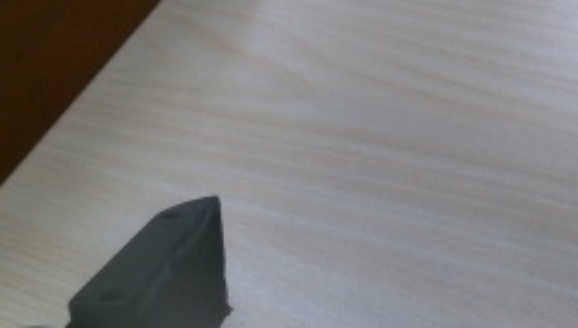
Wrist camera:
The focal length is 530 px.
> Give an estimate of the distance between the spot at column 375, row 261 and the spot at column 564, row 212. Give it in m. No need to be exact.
0.06 metres
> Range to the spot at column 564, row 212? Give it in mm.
142 millimetres
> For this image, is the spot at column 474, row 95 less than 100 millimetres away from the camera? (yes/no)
no
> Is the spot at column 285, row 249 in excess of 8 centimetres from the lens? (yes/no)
yes
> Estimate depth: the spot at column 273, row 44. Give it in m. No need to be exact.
0.20 metres
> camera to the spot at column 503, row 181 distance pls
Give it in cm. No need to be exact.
15 centimetres
